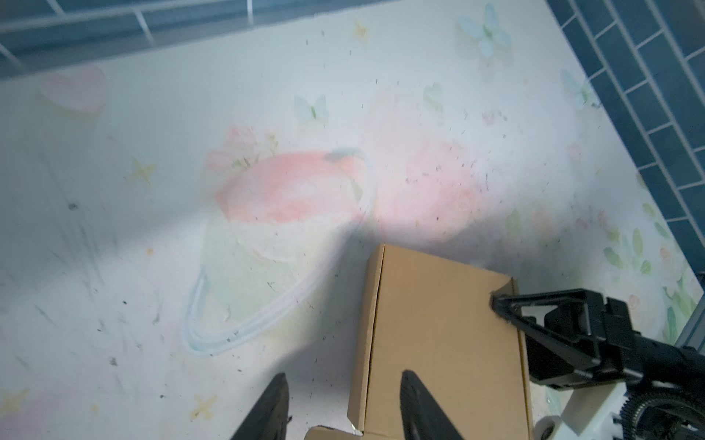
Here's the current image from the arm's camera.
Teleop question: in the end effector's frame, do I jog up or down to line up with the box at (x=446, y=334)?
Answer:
down
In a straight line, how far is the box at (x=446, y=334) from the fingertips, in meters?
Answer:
0.171
